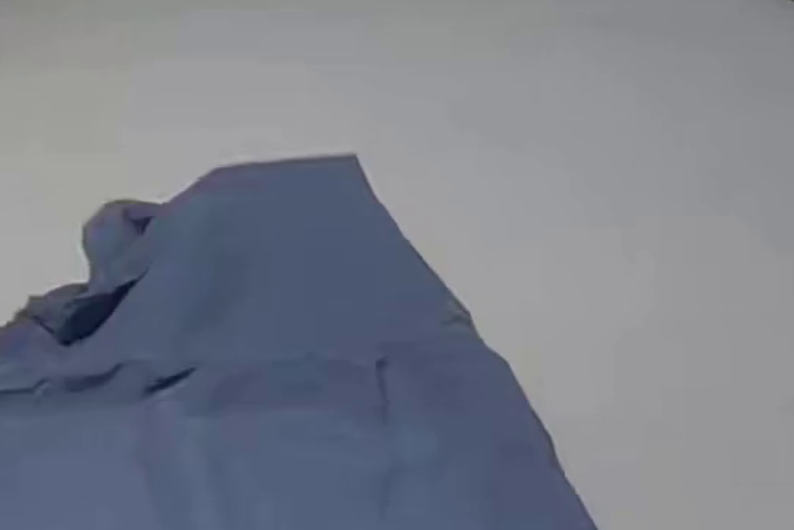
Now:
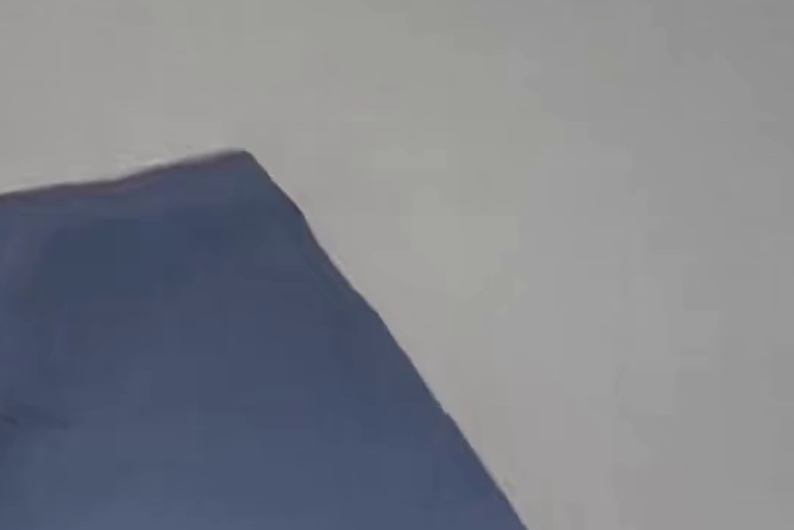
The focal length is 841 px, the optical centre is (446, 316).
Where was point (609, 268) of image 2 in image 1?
[523, 290]
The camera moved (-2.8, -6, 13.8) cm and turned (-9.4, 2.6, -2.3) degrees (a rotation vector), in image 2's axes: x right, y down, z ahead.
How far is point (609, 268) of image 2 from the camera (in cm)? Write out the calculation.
Match in image 1: (523, 290)
Lens distortion: small
Without the rotation = (523, 290) rotated by (9.4, -2.6, 2.3) degrees = (489, 153)
Shift in x = 489 - 609 = -120 px
Pixels from centre = 489 - 446 = 43 px
Depth = (focal length × move right - pixels from centre × move ahead) / shift = (841 × (-2.8) - 43 × 13.8) / (-120) = (-2354.8 - 593.4) / (-120) = -2948.2 / (-120) = 24.6 cm
